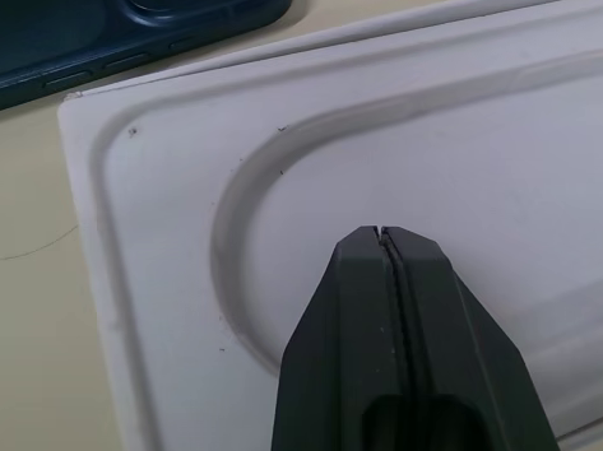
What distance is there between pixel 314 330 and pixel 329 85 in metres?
0.062

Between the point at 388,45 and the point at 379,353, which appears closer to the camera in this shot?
the point at 379,353

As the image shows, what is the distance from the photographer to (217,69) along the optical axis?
11.2 centimetres

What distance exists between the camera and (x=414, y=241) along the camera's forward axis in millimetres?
86

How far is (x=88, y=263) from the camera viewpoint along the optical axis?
9.7 centimetres

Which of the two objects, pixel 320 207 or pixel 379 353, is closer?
pixel 379 353

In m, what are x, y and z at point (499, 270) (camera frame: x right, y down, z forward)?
(0.041, 0.009, 0.102)

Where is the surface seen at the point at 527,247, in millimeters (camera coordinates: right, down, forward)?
(48, 5, 104)

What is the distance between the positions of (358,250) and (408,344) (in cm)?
2.1

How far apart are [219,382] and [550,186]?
81 millimetres

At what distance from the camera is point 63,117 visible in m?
0.105

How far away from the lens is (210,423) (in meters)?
0.087

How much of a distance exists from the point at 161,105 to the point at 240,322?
0.049 meters

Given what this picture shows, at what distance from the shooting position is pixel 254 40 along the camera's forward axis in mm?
129

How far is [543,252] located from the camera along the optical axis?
103 mm

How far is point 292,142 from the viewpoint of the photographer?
0.351ft

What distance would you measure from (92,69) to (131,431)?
8.3 cm

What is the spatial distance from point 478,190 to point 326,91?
0.040m

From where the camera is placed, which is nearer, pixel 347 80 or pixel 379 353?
pixel 379 353

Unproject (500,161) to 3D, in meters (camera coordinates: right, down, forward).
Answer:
(0.045, -0.015, 0.111)

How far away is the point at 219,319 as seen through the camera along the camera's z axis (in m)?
0.094
